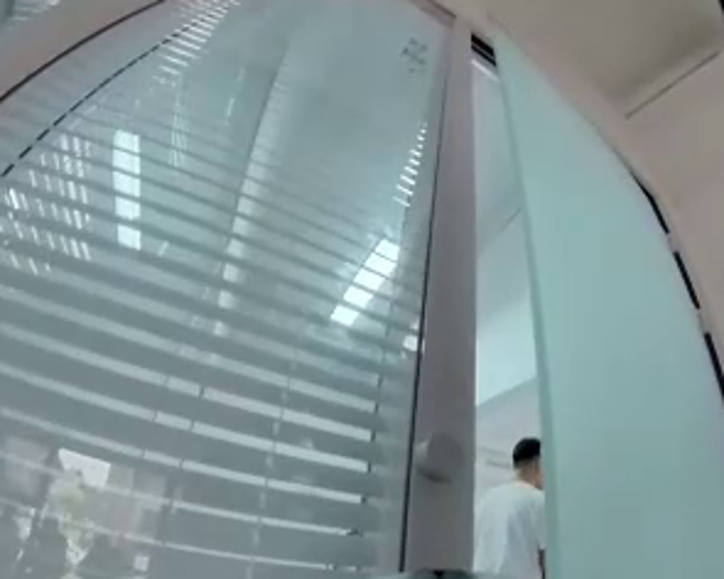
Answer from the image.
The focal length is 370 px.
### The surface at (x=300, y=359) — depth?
about 253 mm

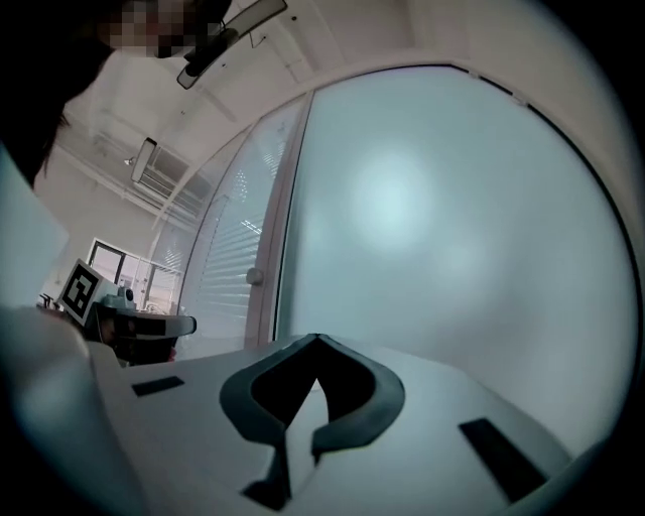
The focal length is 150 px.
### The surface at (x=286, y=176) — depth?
about 347 mm

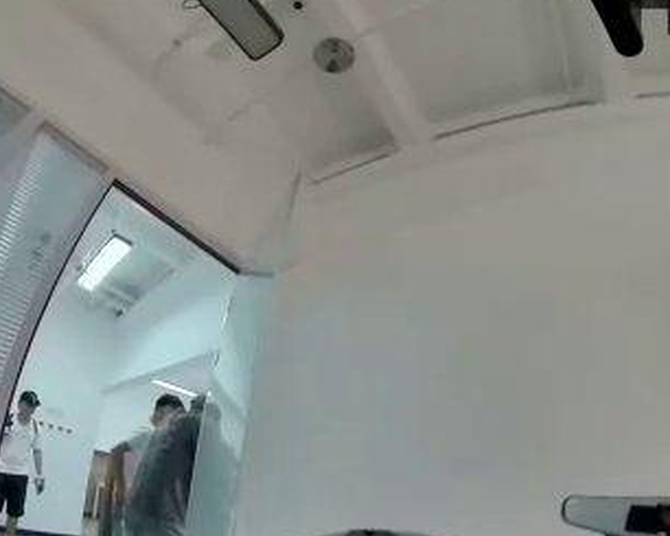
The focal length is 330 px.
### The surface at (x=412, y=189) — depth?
about 2309 mm

